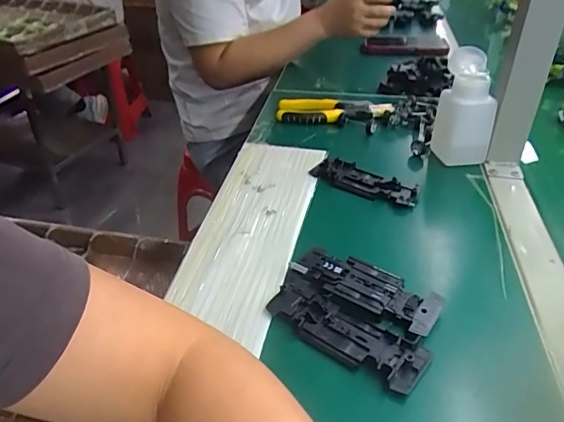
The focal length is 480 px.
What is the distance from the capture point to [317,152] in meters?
0.601

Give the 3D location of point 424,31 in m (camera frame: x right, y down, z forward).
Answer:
(0.346, -0.437, 1.167)

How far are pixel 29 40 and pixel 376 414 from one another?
1.461m

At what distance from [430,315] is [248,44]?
0.666m

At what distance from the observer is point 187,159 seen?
1.223 m

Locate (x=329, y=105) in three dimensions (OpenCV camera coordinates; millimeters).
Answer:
(70, -155, 706)

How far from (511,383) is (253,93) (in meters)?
0.759

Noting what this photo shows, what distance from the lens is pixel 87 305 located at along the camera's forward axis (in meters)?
0.247

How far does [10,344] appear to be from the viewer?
0.214m

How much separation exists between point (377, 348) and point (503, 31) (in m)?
1.111

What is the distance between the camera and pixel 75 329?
234mm

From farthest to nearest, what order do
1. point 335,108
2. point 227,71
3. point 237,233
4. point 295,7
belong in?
point 295,7
point 227,71
point 335,108
point 237,233

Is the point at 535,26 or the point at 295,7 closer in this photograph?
the point at 535,26

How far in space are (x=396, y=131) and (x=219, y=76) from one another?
16.20 inches

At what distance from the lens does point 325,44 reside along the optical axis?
87.8 centimetres

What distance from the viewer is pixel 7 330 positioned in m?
0.215

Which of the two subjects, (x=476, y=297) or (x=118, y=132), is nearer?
(x=476, y=297)

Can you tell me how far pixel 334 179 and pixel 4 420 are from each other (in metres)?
0.481

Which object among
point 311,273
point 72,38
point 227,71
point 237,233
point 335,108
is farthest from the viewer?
point 72,38

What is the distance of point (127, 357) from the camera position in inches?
9.68

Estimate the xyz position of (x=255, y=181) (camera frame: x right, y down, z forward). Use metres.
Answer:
(-0.030, -0.034, 0.554)

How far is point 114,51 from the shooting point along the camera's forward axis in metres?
1.732
